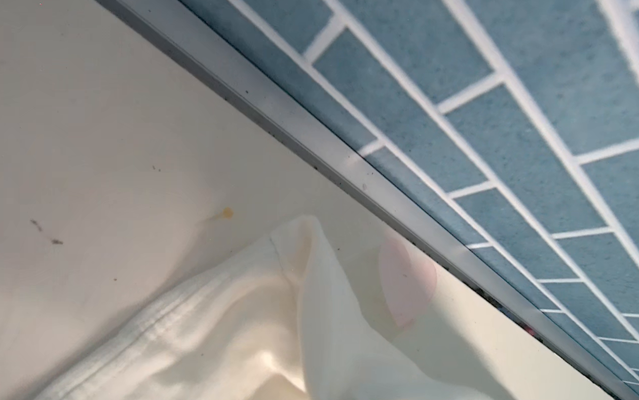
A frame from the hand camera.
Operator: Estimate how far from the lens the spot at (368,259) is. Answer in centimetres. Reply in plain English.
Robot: The estimated depth of the spot at (368,259) from the camera is 19.8 centimeters.
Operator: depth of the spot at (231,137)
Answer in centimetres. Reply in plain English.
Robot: The depth of the spot at (231,137) is 17.2 centimeters.
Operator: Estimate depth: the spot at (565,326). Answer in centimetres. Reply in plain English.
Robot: Judging by eye, the spot at (565,326) is 31.2 centimeters from the camera.
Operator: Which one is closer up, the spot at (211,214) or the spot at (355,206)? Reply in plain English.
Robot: From the camera's viewpoint, the closer of the spot at (211,214) and the spot at (355,206) is the spot at (211,214).
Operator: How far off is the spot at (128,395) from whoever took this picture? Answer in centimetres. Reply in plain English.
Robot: The distance between the camera and the spot at (128,395) comes out to 13.2 centimeters.
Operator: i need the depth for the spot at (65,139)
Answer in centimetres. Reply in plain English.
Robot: The spot at (65,139) has a depth from the camera of 14.3 centimeters.
